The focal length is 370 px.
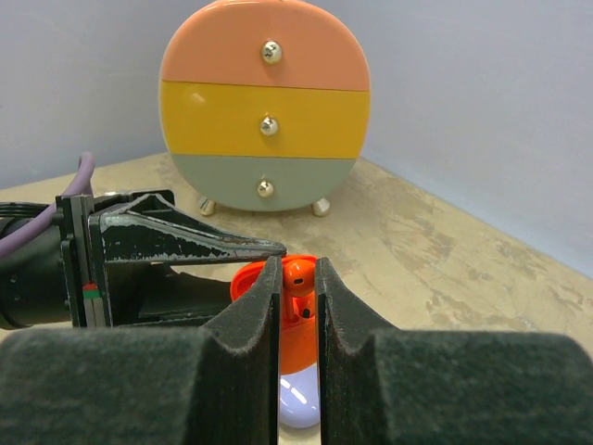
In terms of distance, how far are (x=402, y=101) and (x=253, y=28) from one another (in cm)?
33.9

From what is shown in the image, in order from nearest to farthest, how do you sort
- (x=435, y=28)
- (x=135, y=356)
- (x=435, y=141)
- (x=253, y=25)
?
(x=135, y=356) < (x=253, y=25) < (x=435, y=28) < (x=435, y=141)

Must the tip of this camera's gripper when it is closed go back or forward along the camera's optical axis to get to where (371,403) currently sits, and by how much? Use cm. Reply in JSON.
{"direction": "back", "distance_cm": 10.6}

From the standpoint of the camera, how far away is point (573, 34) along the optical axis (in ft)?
1.344

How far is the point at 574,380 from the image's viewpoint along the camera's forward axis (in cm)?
3.2

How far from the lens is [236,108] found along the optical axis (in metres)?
0.383

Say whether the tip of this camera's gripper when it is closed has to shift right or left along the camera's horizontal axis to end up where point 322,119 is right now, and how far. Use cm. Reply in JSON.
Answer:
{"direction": "right", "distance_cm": 2.3}

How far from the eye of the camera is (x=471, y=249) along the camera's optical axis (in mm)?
472

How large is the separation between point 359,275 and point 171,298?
0.892ft

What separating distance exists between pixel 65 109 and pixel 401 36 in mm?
523

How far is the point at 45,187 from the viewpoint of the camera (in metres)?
0.513

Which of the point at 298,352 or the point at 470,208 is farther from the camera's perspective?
the point at 470,208

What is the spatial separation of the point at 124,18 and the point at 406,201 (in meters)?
0.495

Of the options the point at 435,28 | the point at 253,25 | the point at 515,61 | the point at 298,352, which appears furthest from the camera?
the point at 435,28

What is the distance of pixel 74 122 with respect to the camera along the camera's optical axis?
1.790ft

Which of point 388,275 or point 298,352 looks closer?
point 298,352

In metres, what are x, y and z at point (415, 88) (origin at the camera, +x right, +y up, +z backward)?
(0.181, 0.223, -0.581)

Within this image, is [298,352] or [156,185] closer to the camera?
[298,352]

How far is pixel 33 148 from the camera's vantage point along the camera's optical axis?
0.528 metres

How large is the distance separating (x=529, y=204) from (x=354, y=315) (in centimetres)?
51.7

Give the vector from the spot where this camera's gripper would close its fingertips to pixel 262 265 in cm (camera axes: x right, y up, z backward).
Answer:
(-1.7, -0.1, -1.4)

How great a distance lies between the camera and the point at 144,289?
7.05 inches

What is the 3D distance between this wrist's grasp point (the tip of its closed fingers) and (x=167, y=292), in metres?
0.073

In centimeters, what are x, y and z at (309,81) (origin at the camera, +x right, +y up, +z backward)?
(0.7, 15.1, -37.6)

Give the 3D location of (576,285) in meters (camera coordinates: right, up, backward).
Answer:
(0.331, -0.070, -0.433)

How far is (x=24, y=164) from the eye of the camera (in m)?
0.529

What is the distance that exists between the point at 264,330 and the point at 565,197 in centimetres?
52.5
